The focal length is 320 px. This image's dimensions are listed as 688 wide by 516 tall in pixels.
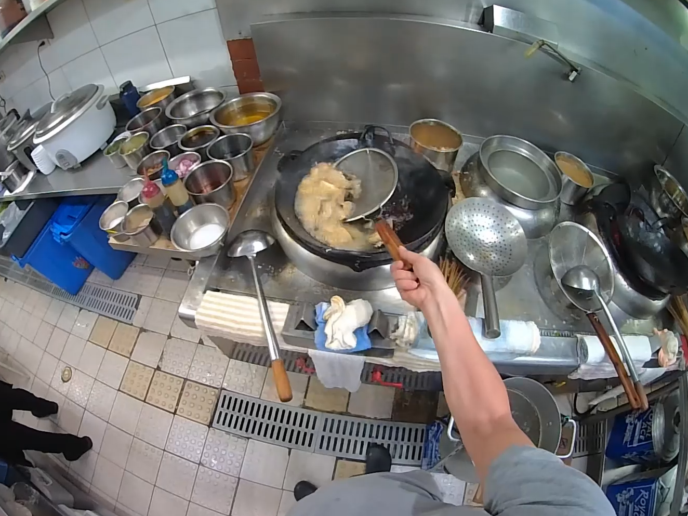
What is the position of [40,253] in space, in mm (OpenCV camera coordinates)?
(-2450, -60, 1714)

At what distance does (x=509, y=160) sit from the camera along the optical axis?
96.3 cm

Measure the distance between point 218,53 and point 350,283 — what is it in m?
1.123

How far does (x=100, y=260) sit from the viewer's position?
5.376 ft

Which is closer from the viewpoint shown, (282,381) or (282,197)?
(282,381)

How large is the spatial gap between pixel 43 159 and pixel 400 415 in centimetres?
225.8

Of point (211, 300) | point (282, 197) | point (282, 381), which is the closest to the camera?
point (282, 381)

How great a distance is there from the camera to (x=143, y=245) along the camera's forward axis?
867mm

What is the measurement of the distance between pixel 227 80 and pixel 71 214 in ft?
3.916

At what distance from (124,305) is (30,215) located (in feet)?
2.945

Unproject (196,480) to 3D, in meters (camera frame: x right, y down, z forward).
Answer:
(-0.646, 1.031, 1.085)

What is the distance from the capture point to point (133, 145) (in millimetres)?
1018

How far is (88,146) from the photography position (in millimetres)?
1091

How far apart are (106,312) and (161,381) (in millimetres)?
714

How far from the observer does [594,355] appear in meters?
0.598

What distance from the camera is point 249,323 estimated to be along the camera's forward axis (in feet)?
2.330

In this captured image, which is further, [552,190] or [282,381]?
[552,190]

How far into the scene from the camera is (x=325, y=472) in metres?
1.150

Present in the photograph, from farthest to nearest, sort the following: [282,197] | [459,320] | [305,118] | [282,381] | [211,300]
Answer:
[305,118] > [282,197] > [211,300] > [282,381] > [459,320]

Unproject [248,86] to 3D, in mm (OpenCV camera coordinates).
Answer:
(-412, -781, 1243)

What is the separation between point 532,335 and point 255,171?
38.73 inches

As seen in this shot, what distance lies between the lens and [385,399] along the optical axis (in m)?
1.343

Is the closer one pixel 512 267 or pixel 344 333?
pixel 344 333
